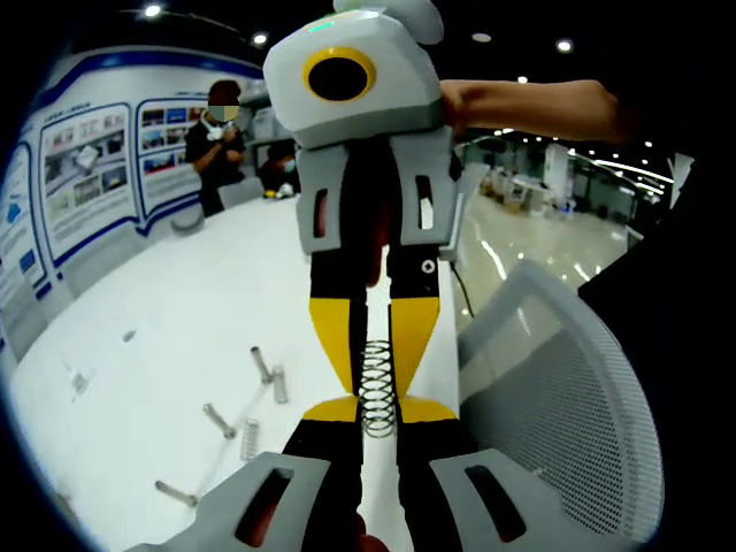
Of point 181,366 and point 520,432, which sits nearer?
point 520,432

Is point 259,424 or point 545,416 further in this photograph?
point 259,424

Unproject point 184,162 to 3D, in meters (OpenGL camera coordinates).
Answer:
(-1.806, 1.150, -1.628)

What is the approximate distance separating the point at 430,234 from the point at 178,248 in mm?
953

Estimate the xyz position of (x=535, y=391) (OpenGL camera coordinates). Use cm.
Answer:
(17.5, -11.7, -19.9)

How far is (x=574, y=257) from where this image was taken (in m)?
2.823

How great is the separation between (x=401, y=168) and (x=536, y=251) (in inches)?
143.83

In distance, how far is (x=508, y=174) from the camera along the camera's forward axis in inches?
193.52

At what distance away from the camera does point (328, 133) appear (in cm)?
10.0

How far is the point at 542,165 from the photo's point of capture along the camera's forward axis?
4483 millimetres

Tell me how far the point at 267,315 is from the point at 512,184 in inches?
230.91

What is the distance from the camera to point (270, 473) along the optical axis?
4.8cm

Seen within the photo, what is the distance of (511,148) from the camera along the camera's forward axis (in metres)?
4.710

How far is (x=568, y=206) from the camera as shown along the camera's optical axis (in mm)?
4443

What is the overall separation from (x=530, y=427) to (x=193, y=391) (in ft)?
1.338

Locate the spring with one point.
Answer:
[378, 388]

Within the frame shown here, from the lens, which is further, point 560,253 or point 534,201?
point 534,201

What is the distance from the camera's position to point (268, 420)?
0.227 meters
